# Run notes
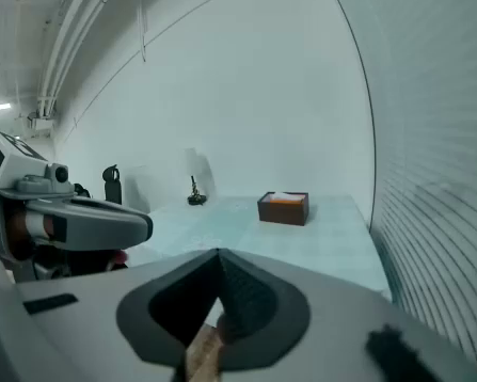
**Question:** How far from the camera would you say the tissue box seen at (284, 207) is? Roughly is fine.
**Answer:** Roughly 67 cm from the viewpoint.

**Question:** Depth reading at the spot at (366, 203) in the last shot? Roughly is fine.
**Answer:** The depth is 80 cm.

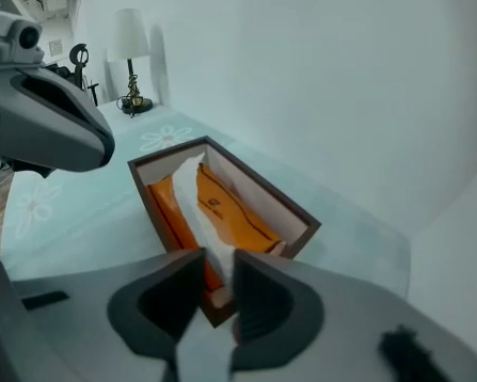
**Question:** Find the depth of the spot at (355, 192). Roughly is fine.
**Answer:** I'd estimate 31 cm.

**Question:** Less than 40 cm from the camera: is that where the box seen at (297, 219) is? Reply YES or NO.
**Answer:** YES

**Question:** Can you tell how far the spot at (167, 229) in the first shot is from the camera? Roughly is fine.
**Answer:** Estimated at 78 cm.

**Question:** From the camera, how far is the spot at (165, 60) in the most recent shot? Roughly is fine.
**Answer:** Close to 43 cm.

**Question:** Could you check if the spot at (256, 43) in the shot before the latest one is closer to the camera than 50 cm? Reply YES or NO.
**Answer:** NO

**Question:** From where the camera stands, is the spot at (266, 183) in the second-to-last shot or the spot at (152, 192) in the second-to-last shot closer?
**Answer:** It's the spot at (266, 183) in the second-to-last shot.

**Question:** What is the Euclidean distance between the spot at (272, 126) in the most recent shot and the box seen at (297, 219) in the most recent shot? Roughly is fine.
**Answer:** Roughly 25 cm.

